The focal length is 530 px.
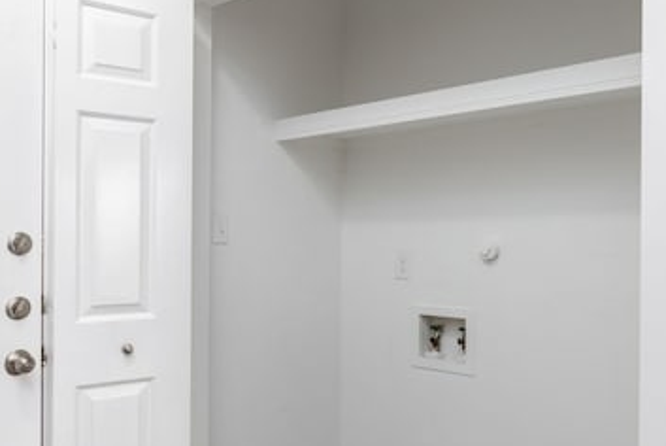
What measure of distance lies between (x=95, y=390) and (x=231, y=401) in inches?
26.1

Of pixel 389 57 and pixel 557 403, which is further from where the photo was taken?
pixel 389 57

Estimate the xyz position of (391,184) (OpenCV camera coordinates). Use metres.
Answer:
(0.28, -0.18, 2.47)

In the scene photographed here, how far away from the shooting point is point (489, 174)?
2145 mm

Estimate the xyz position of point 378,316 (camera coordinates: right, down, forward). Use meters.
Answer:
(0.23, 0.45, 2.50)

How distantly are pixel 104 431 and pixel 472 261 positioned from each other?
4.77ft

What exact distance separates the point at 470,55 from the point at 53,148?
5.33 ft

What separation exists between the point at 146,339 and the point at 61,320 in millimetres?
242

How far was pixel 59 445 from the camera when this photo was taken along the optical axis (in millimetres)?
1562

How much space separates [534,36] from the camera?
2.07 metres

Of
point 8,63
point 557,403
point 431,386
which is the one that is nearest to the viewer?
point 8,63

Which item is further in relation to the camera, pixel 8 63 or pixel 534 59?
pixel 534 59

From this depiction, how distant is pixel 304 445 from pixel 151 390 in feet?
3.29

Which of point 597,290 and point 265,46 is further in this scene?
point 265,46

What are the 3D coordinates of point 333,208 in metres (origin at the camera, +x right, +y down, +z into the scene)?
(0.01, -0.07, 2.63)

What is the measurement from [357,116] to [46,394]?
4.64 ft

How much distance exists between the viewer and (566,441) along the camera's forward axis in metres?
1.88

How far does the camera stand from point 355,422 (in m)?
2.58

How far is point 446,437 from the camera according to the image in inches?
88.1

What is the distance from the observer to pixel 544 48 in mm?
2044

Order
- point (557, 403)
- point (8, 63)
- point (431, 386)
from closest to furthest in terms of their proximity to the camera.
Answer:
1. point (8, 63)
2. point (557, 403)
3. point (431, 386)

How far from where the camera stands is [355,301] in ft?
8.51

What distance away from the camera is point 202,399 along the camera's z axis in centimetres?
199
